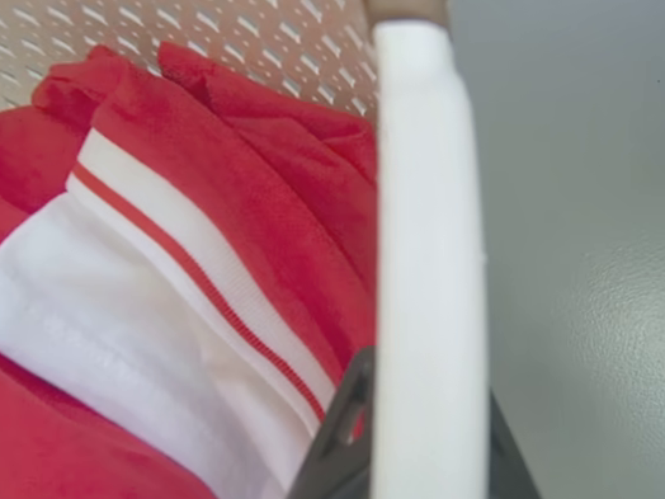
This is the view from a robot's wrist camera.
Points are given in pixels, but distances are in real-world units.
| the spot at pixel (x=300, y=238) → the spot at pixel (x=177, y=113) length | 2 in |
| the spot at pixel (x=4, y=319) z-depth | 6 in |
| the spot at pixel (x=81, y=398) observed depth | 6 in |
